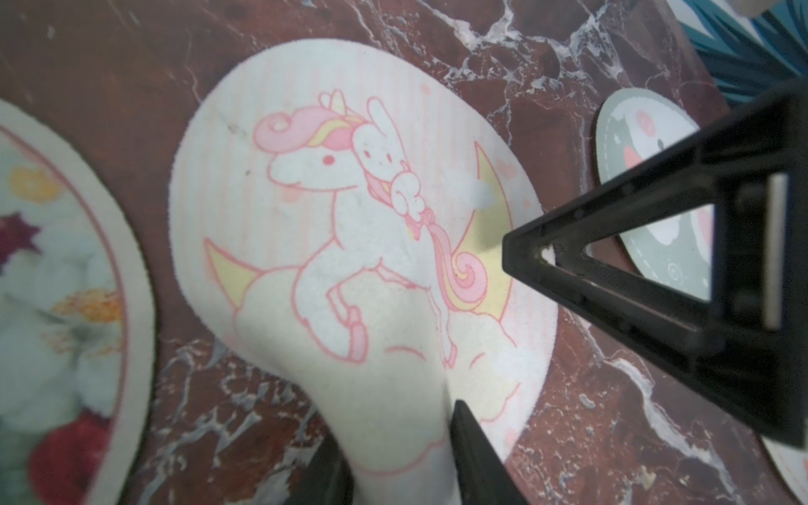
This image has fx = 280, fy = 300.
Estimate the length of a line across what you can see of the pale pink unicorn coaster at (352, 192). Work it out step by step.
Physical size ≈ 17.8 cm
Edges: (221, 81), (523, 424)
Size in pixels = √((523 - 221)² + (424 - 81)²) = 457 px
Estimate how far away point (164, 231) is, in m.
0.093
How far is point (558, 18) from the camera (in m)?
0.214
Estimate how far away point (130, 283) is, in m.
0.085
